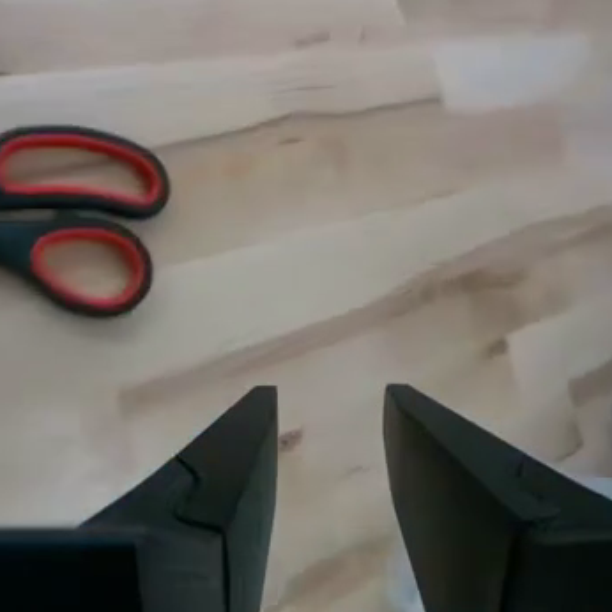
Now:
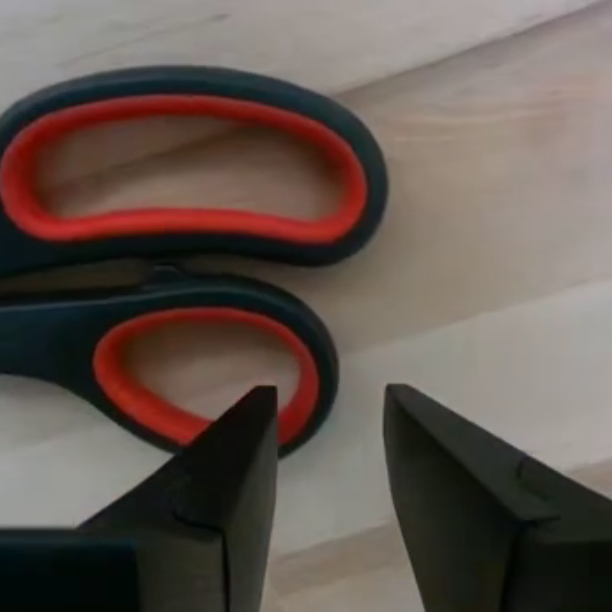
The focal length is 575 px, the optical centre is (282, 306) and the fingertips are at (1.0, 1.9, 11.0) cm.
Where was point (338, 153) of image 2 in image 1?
[150, 172]
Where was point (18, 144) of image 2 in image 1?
[5, 147]
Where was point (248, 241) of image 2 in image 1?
[109, 204]
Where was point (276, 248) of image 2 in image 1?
[122, 208]
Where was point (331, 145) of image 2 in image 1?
[147, 168]
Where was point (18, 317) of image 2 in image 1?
out of view
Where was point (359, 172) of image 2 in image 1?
[159, 179]
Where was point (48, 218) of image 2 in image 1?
[12, 183]
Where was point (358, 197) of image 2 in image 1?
[158, 189]
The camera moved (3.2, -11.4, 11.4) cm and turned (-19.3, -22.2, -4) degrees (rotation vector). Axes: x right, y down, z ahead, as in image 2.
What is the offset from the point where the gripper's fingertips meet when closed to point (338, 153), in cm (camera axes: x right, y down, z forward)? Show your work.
Same point in image 1: (150, 172)
Lens distortion: small
Corrected for the turn = (150, 172) rotated by (19.3, 22.2, 4) degrees = (394, -61)
Parallax in y = -61 - 153 = -214 px
Pixels from centre = -61 - 306 = -367 px
Depth = (focal length × move down - pixels from centre × move ahead) / parallax = (575 × (-11.4) - (-367) × 11.4) / (-214) = (-6555 - (-4183.8)) / (-214) = -2371.2 / (-214) = 11.1 cm
Right of the camera = (x - centre x) × depth / focal length = (338 - 282) × 11.1 / 575 = 1.1 cm
Down from the camera = (y - centre y) × depth / focal length = (153 - 306) × 11.1 / 575 = -3.0 cm
From the fingertips = (right, down, depth) - fingertips = (1.1, -3.0, 11.1) - (1.0, 1.9, 11.0) = (0.1, -4.9, 0.1) cm
Is that point where the fingertips would close? no
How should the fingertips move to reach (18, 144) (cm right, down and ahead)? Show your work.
Same point in image 1: (5, 147)
Lens distortion: small
Corrected for the turn = (5, 147) rotated by (19.3, 22.2, 4) degrees = (244, -76)
Parallax in x = 244 - 18 = 226 px
Pixels from centre = 244 - 282 = -38 px
Depth = (focal length × move right - pixels from centre × move ahead) / parallax = (575 × 3.2 - (-38) × 11.4) / 226 = (1840 - (-433.2)) / 226 = 2273.2 / 226 = 10.1 cm
Right of the camera = (x - centre x) × depth / focal length = (18 - 282) × 10.1 / 575 = -4.6 cm
Down from the camera = (y - centre y) × depth / focal length = (144 - 306) × 10.1 / 575 = -2.8 cm
From the fingertips = (right, down, depth) - fingertips = (-4.6, -2.8, 10.1) - (1.0, 1.9, 11.0) = (-5.6, -4.7, -0.9) cm
Is that point where the fingertips would close? no
